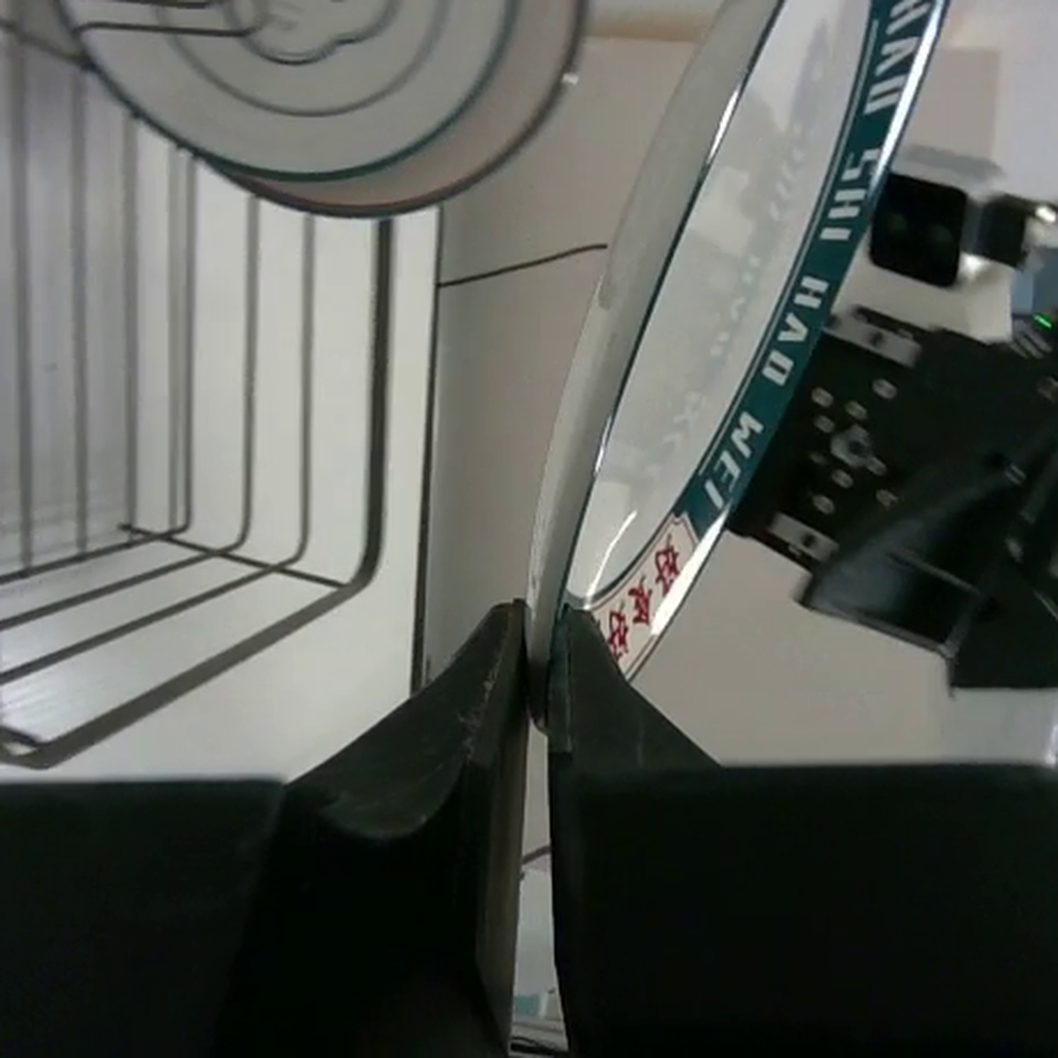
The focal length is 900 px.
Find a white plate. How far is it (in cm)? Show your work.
Position in the image: (304, 67)
Edges: (95, 66), (495, 66)
Apparent span = 495 - 95 = 400 px
Actual span ≈ 15.8 cm
Depth = focal length * actual span / apparent span = 900 * 15.8 / 400 = 35.5 cm
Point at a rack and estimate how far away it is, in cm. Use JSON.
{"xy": [109, 424], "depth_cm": 39.4}
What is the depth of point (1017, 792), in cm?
3.4
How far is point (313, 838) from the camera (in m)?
0.041
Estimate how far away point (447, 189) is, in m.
0.377
